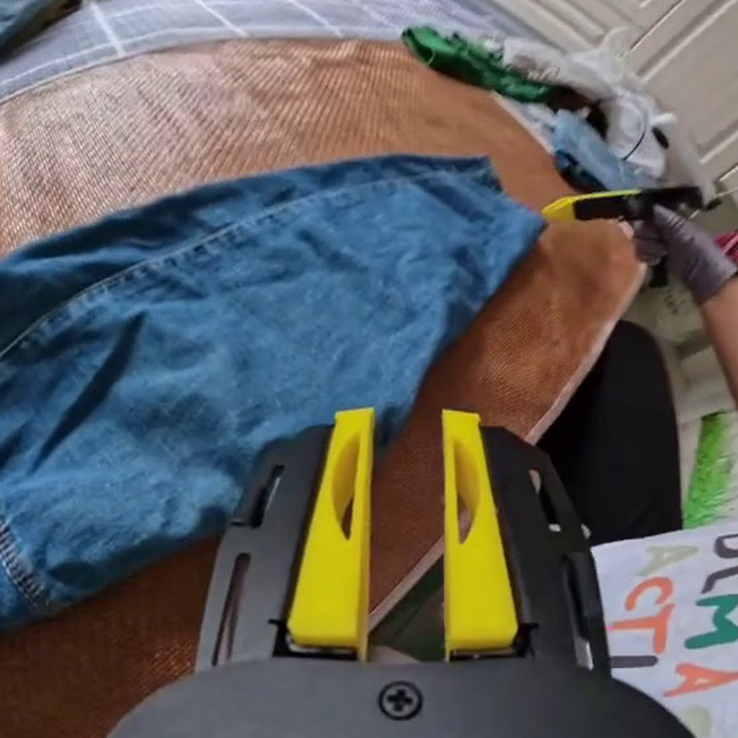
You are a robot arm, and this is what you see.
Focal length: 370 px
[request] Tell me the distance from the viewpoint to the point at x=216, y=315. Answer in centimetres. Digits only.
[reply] 28
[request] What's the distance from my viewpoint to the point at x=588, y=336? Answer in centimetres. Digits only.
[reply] 51
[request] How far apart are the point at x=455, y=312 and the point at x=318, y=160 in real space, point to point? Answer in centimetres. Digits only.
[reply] 27
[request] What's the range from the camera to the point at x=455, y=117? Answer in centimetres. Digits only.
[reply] 64
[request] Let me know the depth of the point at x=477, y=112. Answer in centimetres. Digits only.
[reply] 69
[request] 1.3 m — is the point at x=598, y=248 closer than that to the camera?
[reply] yes
